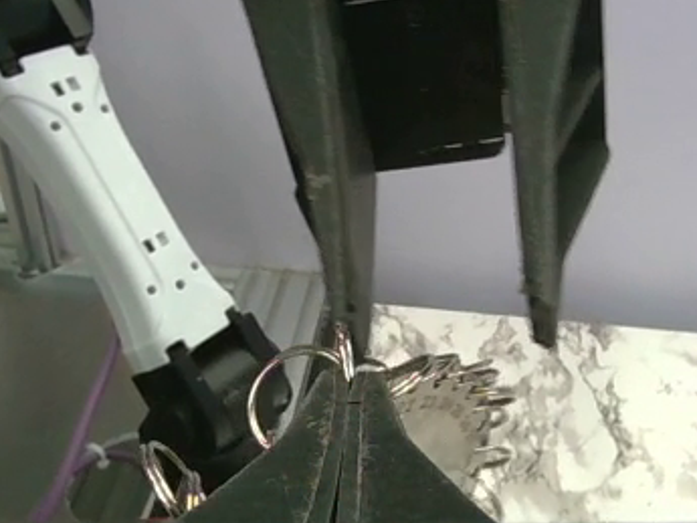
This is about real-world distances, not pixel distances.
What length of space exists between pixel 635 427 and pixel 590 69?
0.518 meters

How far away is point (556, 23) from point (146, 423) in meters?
0.421

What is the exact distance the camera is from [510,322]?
2.496 ft

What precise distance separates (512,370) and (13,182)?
50.0 centimetres

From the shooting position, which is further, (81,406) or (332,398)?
(81,406)

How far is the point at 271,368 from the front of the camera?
20.01 inches

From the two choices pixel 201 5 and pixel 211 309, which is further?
pixel 201 5

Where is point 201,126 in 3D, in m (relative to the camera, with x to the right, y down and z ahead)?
(-0.137, -0.126, 0.752)

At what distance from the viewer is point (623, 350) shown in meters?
0.726

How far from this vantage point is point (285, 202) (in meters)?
0.785

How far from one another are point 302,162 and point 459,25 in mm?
62

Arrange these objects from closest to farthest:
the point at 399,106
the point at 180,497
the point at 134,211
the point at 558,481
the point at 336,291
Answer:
the point at 336,291, the point at 399,106, the point at 134,211, the point at 180,497, the point at 558,481

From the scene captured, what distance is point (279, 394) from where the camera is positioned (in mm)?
522

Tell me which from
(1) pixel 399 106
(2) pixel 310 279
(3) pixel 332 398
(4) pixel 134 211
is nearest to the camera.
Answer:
(3) pixel 332 398

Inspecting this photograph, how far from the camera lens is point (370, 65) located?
0.677 ft

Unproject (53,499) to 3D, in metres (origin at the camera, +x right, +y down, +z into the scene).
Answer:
(-0.208, 0.168, 0.561)

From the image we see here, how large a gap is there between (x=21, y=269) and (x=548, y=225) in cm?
75.5

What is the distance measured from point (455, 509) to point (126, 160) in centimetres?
44.5

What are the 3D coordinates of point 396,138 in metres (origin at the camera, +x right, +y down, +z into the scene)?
(0.013, -0.034, 0.218)

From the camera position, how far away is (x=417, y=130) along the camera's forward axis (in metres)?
0.217

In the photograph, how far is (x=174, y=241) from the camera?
499mm

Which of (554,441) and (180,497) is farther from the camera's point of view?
(554,441)

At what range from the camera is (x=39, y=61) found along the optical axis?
0.467m
